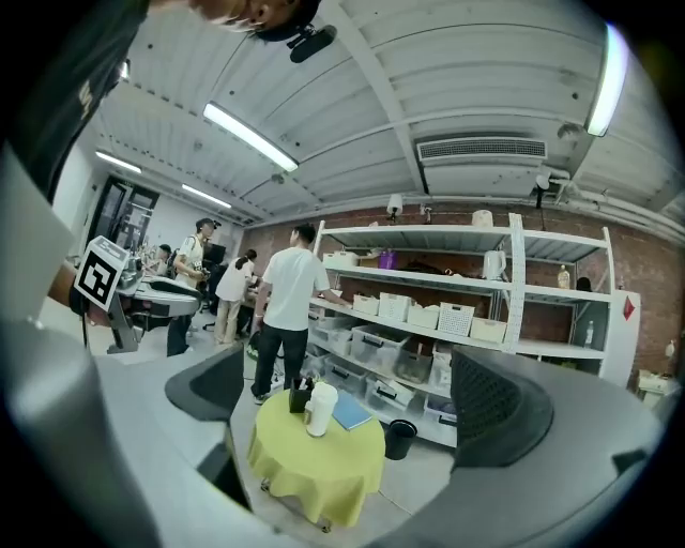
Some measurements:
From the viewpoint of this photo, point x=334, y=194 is 2.90 meters away.
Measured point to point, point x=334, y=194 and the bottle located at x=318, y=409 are 3.11 meters apart.
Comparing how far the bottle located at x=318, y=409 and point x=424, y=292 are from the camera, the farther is point x=424, y=292.
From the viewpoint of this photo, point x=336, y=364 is 1.44 meters away.
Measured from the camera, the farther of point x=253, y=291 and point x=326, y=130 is point x=253, y=291.
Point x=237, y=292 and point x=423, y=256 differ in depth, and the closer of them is point x=423, y=256.
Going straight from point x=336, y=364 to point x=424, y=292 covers 1.22 meters.
